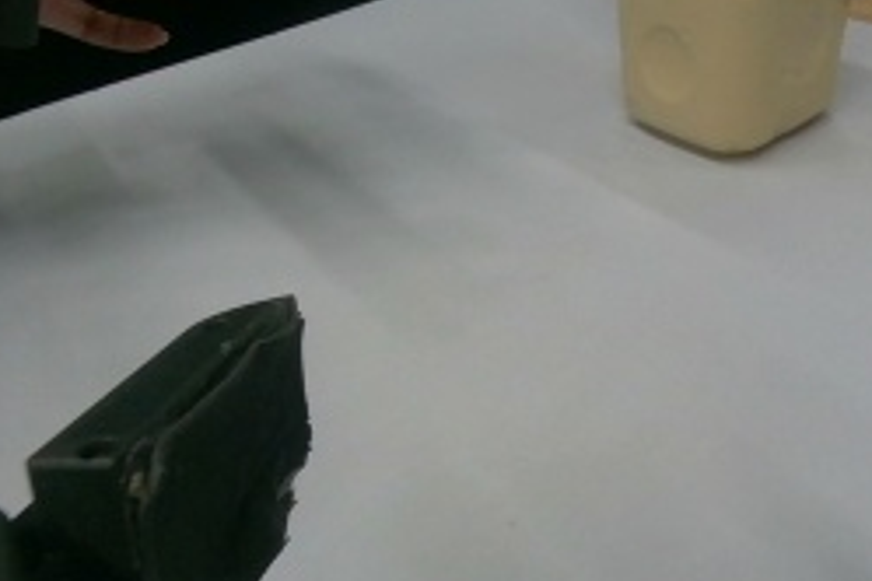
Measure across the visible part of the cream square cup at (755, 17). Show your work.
Actual span: about 9.7 cm
Edge pixels: (621, 17), (845, 17)
Span in the image = 845 - 621 = 224 px
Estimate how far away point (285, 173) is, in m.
0.382
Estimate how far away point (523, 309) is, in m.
0.278
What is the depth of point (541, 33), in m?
0.493
